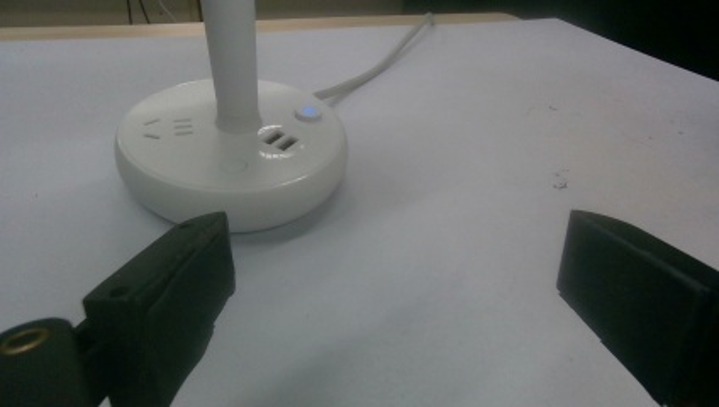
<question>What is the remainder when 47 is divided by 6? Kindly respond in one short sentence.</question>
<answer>The remainder is 5.</answer>
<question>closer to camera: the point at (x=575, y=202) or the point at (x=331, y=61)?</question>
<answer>The point at (x=575, y=202).</answer>
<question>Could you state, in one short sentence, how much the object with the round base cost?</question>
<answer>The price of that object cannot be determined from the photo.</answer>
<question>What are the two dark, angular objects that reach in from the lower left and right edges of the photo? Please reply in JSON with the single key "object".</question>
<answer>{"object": "gripper fingers"}</answer>
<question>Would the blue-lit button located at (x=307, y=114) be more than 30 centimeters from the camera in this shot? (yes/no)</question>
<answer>No.</answer>
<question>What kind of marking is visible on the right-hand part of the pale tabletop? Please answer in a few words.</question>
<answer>Small dark smudges or specks</answer>
